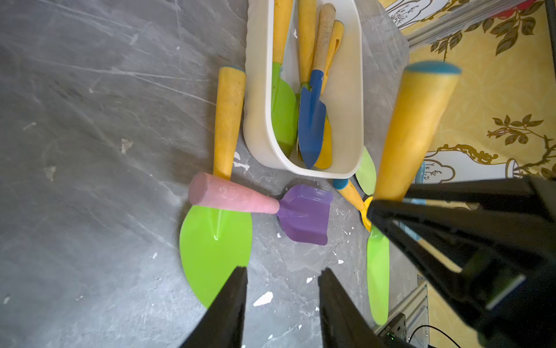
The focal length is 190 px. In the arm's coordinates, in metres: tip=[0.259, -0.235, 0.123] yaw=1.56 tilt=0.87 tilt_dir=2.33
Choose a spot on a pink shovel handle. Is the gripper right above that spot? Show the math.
Pink shovel handle: pixel (213, 192)
Spot straight below the gripper: (199, 235)
Error right in the picture ≈ -0.001 m
Error up in the picture ≈ 0.038 m
Picture right, in the arm's axes = (cos(yaw), sin(yaw)) = (cos(1.56), sin(1.56)) = (0.011, 1.000)
Picture up, in the arm's axes = (-sin(yaw), cos(yaw)) = (-1.000, 0.011)
Move = error right * picture right + error up * picture up = -0.001 * (0.011, 1.000) + 0.038 * (-1.000, 0.011) = (-0.038, -0.001) m
Target = tip + move = (0.259, -0.235) + (-0.038, -0.001) = (0.221, -0.236) m
Length of the move = sqrt((-0.038)^2 + (-0.001)^2) = 0.038 m
Lined up (within 0.02 m)? 0.038 >= 0.02, so no
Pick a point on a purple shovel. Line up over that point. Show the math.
Purple shovel: pixel (302, 210)
Spot straight below the gripper: (199, 235)
Error right in the picture ≈ 0.131 m
Error up in the picture ≈ 0.012 m
Picture right, in the arm's axes = (cos(yaw), sin(yaw)) = (cos(1.56), sin(1.56)) = (0.011, 1.000)
Picture up, in the arm's axes = (-sin(yaw), cos(yaw)) = (-1.000, 0.011)
Move = error right * picture right + error up * picture up = 0.131 * (0.011, 1.000) + 0.012 * (-1.000, 0.011) = (-0.011, 0.131) m
Target = tip + move = (0.259, -0.235) + (-0.011, 0.131) = (0.248, -0.104) m
Length of the move = sqrt((-0.011)^2 + 0.131^2) = 0.131 m
Lined up to begin with (within 0.02 m)? 0.131 >= 0.02, so no
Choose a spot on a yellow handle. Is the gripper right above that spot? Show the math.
Yellow handle: pixel (230, 76)
Spot straight below the gripper: (199, 235)
Error right in the picture ≈ 0.012 m
Error up in the picture ≈ 0.134 m
Picture right, in the arm's axes = (cos(yaw), sin(yaw)) = (cos(1.56), sin(1.56)) = (0.011, 1.000)
Picture up, in the arm's axes = (-sin(yaw), cos(yaw)) = (-1.000, 0.011)
Move = error right * picture right + error up * picture up = 0.012 * (0.011, 1.000) + 0.134 * (-1.000, 0.011) = (-0.134, 0.013) m
Target = tip + move = (0.259, -0.235) + (-0.134, 0.013) = (0.125, -0.222) m
Length of the move = sqrt((-0.134)^2 + 0.013^2) = 0.135 m
Lined up (within 0.02 m)? 0.135 >= 0.02, so no
